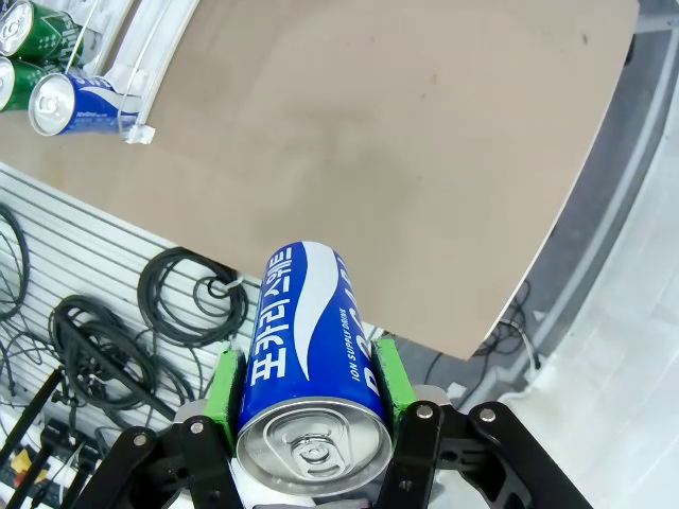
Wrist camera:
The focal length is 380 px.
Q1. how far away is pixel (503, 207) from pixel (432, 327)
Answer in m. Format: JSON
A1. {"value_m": 0.174}

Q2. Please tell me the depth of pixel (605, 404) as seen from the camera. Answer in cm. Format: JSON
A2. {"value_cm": 111.2}

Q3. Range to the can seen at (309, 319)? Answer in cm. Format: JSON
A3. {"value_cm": 13.6}

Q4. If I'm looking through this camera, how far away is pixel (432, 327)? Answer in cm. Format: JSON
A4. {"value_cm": 47.9}

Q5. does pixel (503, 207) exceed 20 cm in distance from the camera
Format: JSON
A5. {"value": true}

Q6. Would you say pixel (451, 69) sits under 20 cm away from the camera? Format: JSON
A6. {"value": false}

